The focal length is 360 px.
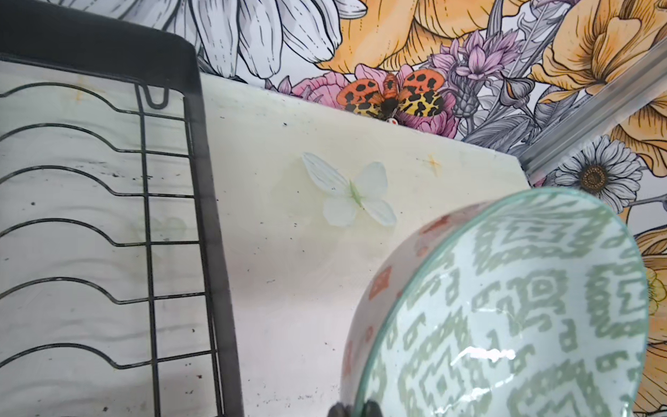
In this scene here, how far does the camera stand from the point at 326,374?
27.4 centimetres

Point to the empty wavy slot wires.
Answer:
[44, 233]

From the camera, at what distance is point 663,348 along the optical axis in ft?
1.458

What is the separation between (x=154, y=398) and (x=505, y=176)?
517mm

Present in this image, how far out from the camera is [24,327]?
0.198 meters

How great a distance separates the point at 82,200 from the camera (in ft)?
0.781

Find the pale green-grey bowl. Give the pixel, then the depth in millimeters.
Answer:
(504, 356), 142 millimeters

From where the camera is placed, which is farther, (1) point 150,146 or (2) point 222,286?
(1) point 150,146

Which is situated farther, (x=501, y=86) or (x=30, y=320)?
(x=501, y=86)

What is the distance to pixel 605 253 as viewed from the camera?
0.412 ft

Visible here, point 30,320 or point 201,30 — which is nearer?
point 30,320

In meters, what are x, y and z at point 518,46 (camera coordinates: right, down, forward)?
(0.227, -0.184, 0.431)

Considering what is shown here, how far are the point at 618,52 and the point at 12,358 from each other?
2.169ft

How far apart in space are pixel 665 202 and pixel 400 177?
0.377 metres

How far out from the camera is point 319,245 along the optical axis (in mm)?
332

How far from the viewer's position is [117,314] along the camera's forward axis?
0.218 meters

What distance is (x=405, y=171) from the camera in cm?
44.0

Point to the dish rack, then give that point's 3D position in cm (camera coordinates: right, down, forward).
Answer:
[213,245], at (-7.3, 2.2, 22.6)

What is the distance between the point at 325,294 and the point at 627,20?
47.7 centimetres

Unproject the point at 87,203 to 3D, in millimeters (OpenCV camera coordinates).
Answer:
(-154, -2, 238)
